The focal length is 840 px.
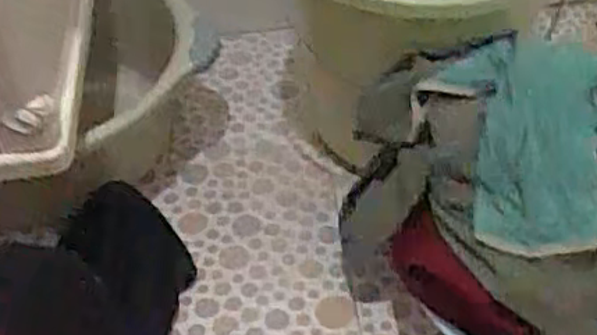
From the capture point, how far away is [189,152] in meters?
1.02

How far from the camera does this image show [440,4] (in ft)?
2.44

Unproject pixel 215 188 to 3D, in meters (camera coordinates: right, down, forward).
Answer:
(-0.095, 0.023, 0.976)

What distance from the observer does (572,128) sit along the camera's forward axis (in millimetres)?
646

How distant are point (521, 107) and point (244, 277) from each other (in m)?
0.36

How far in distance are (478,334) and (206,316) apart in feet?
0.95

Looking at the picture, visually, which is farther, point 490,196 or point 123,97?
point 123,97

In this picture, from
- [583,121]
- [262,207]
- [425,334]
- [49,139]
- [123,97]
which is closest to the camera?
[583,121]

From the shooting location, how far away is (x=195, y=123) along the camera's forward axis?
1043 millimetres

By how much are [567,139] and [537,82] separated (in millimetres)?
59

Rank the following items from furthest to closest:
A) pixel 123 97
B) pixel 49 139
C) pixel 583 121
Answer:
pixel 123 97
pixel 49 139
pixel 583 121

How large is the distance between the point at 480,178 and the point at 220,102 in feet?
1.55

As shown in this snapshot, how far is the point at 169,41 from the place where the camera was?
96.0 centimetres

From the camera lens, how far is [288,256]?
2.952 ft

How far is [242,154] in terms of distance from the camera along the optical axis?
3.293 ft

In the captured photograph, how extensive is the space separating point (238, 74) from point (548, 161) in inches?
20.95

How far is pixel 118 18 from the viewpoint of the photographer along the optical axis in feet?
3.19

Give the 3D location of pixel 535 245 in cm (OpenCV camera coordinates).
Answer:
(18.3, 6.0, 64.6)

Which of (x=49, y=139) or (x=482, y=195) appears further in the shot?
(x=49, y=139)

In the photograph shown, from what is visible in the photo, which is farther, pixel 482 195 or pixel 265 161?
pixel 265 161

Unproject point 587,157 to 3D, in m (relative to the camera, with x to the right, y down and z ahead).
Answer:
(0.225, -0.007, 0.641)

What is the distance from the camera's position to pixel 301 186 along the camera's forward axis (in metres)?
0.96

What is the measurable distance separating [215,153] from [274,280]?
20.1 centimetres
